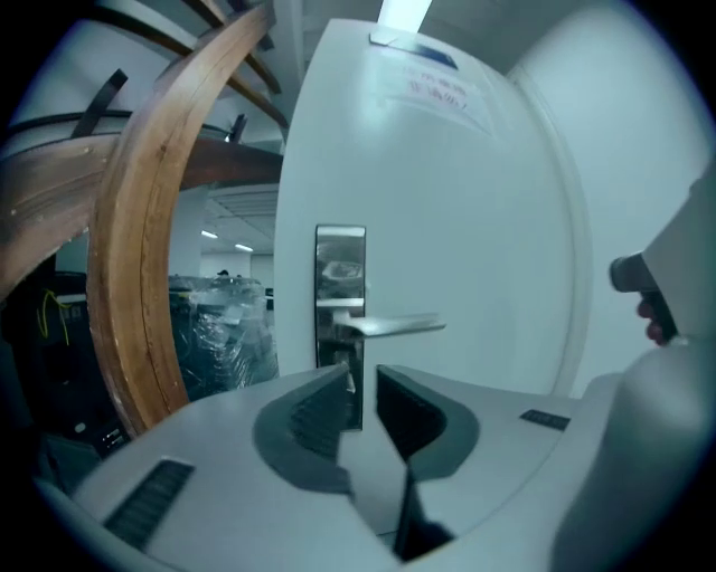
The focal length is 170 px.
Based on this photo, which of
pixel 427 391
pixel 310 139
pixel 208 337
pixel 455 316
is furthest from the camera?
pixel 208 337

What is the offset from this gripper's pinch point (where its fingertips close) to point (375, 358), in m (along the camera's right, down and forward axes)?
(0.014, 0.050, 0.117)

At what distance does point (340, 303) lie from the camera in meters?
0.208

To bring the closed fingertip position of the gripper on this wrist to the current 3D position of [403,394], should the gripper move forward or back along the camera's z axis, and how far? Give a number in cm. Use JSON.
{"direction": "back", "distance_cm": 2.8}

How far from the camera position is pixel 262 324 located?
0.927 meters

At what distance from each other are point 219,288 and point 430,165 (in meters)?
0.886

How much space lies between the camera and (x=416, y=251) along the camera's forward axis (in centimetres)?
22.9

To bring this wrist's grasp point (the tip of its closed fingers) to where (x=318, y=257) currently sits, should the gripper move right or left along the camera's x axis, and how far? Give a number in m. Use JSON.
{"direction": "left", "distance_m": 0.059}

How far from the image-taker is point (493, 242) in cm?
25.7

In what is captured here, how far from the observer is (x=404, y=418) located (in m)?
0.079

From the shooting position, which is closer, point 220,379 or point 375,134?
point 375,134

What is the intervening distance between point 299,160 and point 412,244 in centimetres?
19.7

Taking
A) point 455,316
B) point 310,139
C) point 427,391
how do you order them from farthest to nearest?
1. point 455,316
2. point 310,139
3. point 427,391

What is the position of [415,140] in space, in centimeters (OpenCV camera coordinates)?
(9.2, -24.0, 22.1)

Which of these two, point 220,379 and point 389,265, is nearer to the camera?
point 389,265

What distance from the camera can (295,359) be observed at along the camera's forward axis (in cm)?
20.3

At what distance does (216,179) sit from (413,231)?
80.3 centimetres

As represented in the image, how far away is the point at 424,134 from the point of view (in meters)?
0.223

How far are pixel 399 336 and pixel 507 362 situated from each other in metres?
0.287

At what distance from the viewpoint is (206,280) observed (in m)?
0.619

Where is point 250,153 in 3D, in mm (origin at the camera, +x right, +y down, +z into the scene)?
(-618, -741, 704)

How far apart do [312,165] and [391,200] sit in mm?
118

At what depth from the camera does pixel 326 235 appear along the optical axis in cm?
20.3

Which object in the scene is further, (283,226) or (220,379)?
(220,379)

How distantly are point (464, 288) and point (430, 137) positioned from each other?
0.268 m

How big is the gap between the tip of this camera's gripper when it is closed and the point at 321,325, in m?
0.109

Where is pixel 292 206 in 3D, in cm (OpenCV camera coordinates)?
(-8.6, -10.1, 19.6)
